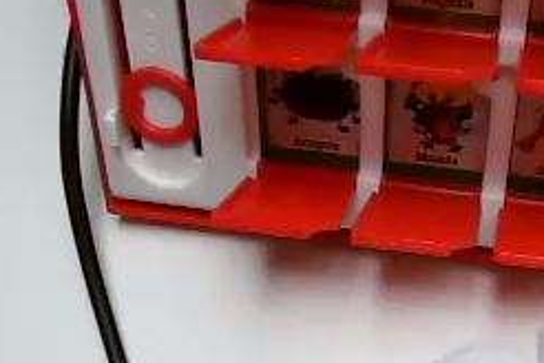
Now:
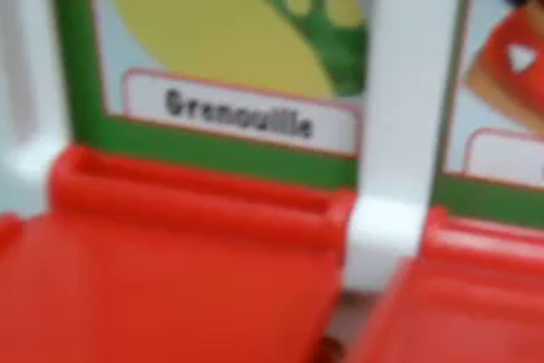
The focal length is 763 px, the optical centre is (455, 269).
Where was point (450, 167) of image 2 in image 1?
out of view
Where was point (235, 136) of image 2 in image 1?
out of view
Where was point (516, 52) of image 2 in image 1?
out of view
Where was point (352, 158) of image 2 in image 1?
out of view
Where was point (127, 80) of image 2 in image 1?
out of view
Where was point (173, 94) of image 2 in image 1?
out of view
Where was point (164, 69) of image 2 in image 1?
out of view
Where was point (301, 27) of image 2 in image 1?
out of view
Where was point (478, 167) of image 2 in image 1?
out of view
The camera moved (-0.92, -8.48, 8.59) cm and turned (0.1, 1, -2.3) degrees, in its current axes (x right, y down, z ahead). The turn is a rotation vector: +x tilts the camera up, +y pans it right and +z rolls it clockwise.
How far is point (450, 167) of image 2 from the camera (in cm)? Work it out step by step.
Same point in image 1: out of view, so can't triangulate
Depth by eye ≈ 6.7 cm
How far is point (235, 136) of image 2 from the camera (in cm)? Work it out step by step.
Same point in image 1: out of view, so can't triangulate
Depth by eye ≈ 6.9 cm
